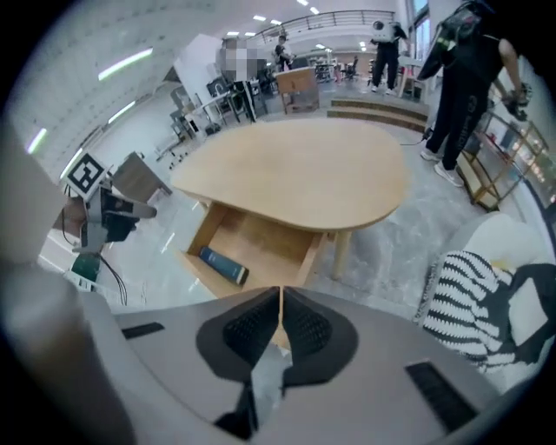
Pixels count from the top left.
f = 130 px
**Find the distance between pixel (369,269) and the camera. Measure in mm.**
512mm

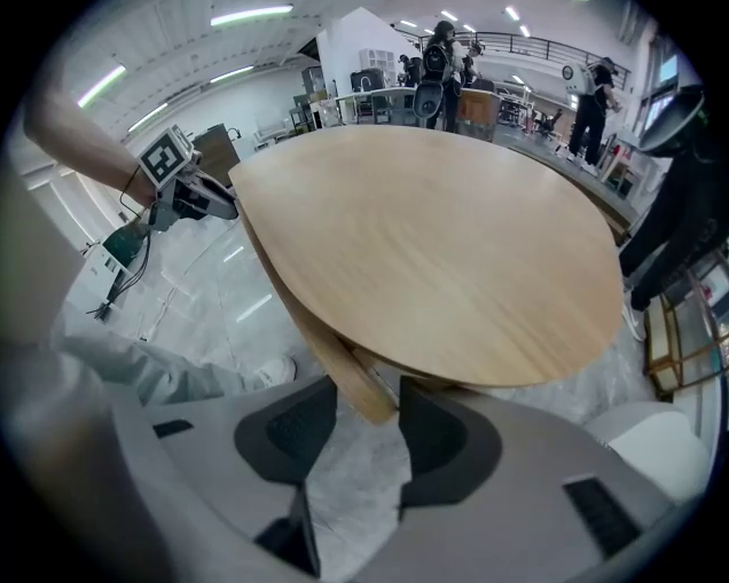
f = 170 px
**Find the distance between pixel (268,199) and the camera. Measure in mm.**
173mm

